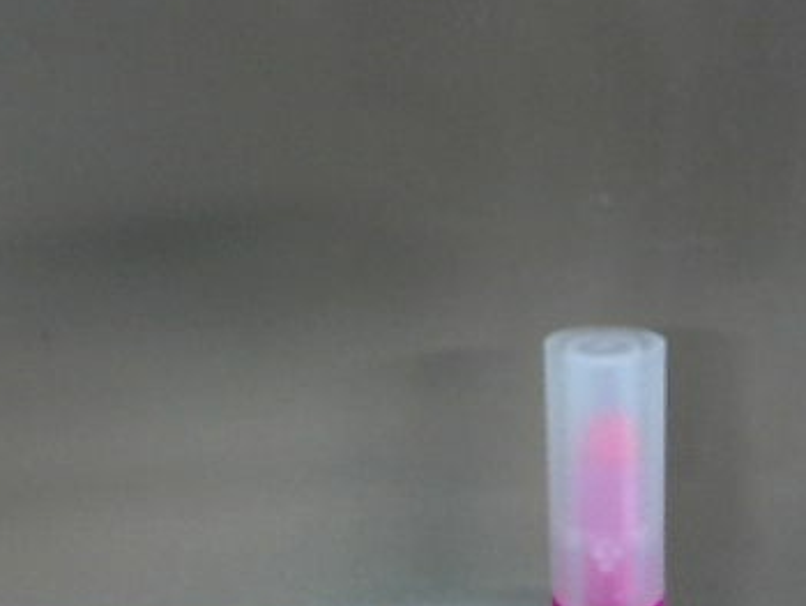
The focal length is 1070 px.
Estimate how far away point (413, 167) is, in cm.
16.3
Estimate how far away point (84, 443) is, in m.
0.18
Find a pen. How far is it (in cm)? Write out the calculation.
Pixel: (604, 374)
Endpoints: (553, 587), (662, 587)
Size in pixels = 662 - 553 = 109 px
Real size ≈ 1.4 cm
Distance from the camera = focal length · real size / size in pixels = 1070 · 1.4 / 109 = 13.7 cm
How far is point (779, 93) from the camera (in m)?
0.15
